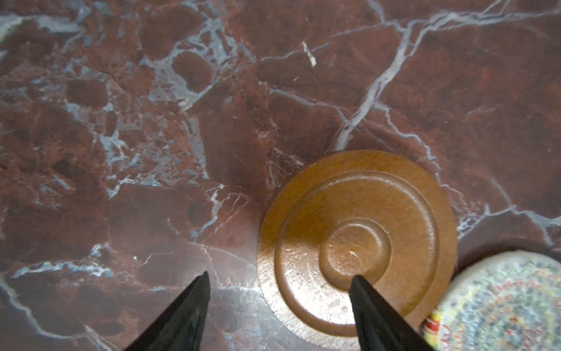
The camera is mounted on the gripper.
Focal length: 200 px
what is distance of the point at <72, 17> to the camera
94 mm.

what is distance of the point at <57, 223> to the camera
109 mm.

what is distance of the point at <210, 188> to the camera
109 mm.

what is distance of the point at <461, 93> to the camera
106 mm.

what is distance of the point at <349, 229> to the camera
107 mm.

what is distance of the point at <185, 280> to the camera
116 mm.

